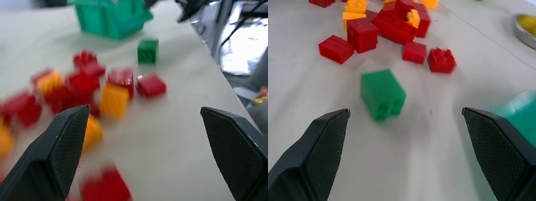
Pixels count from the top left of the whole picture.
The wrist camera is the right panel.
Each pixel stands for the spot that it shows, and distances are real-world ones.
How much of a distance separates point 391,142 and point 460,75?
0.148 metres

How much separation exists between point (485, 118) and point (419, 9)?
0.255m

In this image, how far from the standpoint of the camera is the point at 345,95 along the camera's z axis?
0.174 meters

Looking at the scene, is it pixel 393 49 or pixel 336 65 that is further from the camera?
pixel 393 49

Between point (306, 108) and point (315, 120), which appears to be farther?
point (306, 108)

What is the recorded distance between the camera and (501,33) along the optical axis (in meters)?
0.363

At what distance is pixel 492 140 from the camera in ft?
0.241

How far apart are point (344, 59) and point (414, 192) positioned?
0.529 ft

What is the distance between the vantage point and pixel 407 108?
18.1 cm

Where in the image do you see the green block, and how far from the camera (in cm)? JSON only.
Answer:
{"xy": [382, 94], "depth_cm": 14.4}

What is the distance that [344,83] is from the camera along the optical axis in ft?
0.602

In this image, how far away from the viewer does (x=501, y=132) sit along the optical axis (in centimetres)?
6.8

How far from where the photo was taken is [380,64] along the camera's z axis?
0.215 meters

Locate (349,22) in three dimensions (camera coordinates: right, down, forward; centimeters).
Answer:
(-6.3, -9.6, 20.4)

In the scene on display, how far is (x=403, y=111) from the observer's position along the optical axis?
0.177 meters

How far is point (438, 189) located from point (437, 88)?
0.117 meters

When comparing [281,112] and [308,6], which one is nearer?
[281,112]

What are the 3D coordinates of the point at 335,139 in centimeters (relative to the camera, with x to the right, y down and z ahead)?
(-3.1, 1.9, 7.9)
